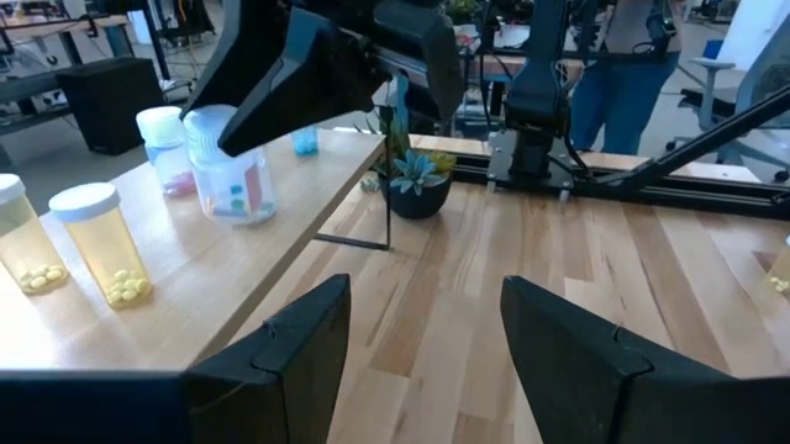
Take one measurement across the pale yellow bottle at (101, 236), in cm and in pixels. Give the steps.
Real span: about 6.7 cm
Edge pixels: (77, 187), (135, 304)
Span in the image = sqrt((135 - 77)^2 + (304 - 187)^2) = 131 px
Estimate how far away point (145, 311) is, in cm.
21.1
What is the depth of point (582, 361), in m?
0.070
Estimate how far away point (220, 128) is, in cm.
21.6
